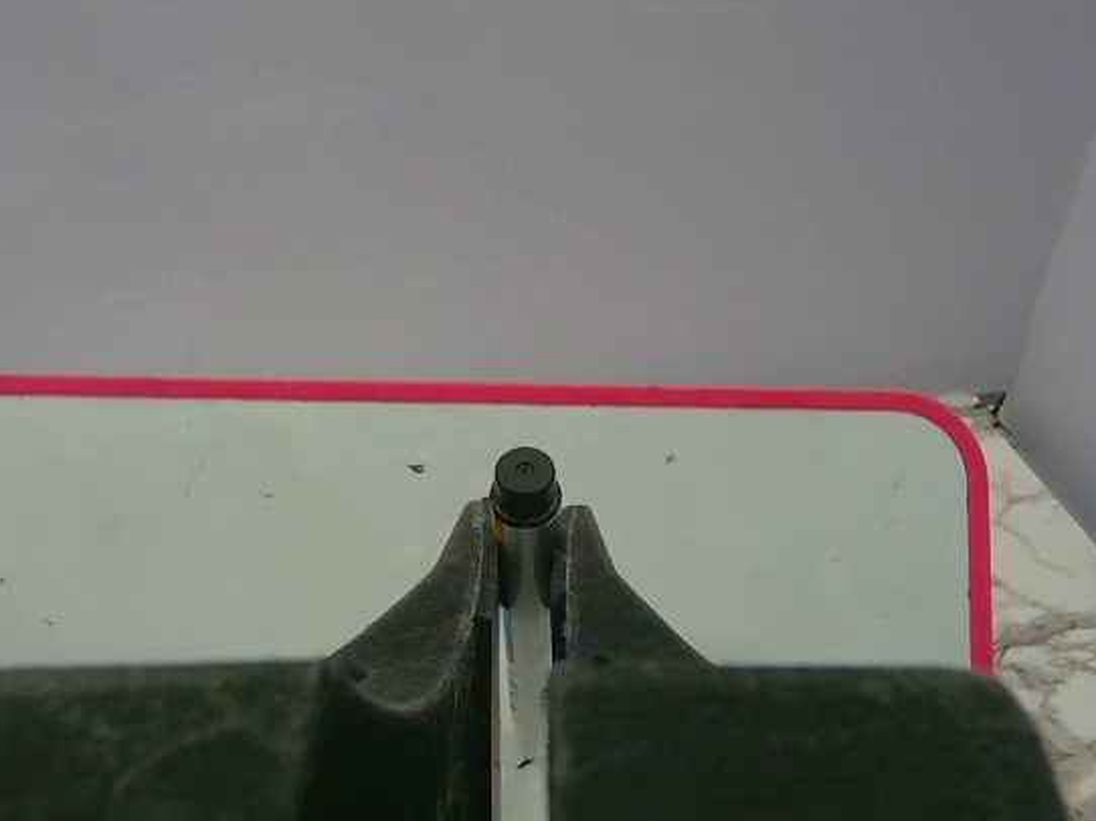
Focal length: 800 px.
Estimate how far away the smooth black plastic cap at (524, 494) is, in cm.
12.2
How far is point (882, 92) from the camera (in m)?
0.536
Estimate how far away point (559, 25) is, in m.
0.504
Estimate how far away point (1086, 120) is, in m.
0.551
